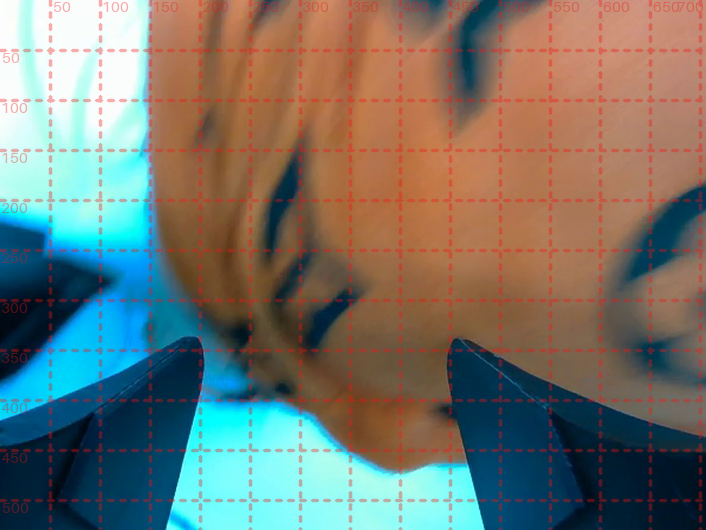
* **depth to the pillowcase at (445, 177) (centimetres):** 13.3
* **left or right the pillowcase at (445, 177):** right
